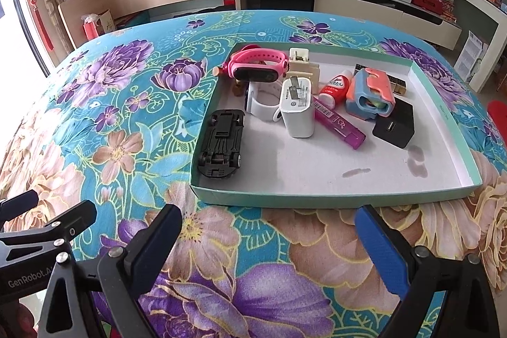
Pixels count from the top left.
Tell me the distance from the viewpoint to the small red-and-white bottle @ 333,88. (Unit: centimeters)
23 cm
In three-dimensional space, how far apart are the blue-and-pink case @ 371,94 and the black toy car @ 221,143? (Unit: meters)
0.15 m
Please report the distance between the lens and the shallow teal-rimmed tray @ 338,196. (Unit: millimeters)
147 mm
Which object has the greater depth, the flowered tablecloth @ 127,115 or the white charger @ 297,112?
the flowered tablecloth
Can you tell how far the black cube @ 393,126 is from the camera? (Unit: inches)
8 in
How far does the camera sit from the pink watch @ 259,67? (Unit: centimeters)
20 cm
